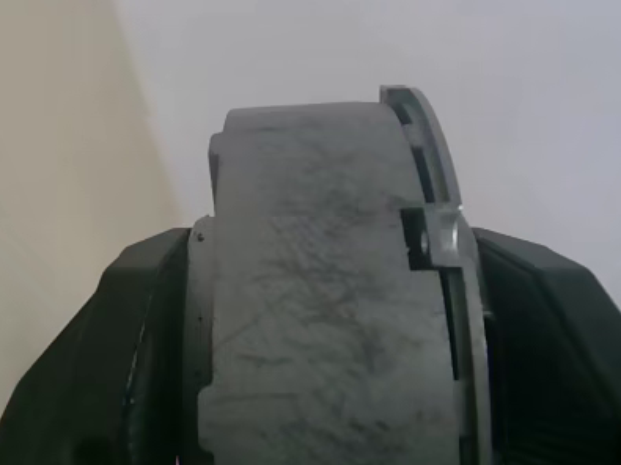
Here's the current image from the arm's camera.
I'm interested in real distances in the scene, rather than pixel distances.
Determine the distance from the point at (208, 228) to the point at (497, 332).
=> 43 millimetres
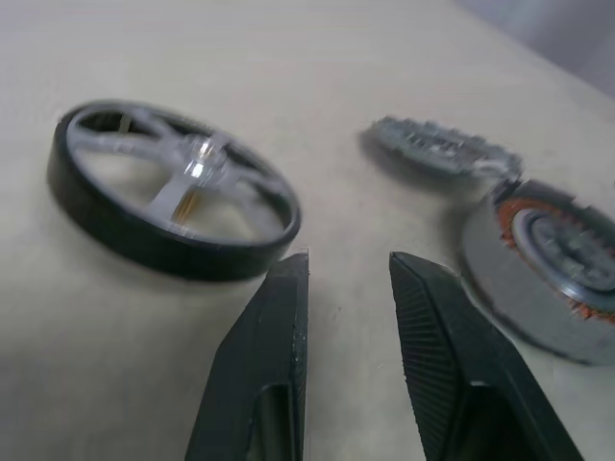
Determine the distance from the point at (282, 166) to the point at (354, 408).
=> 117 millimetres
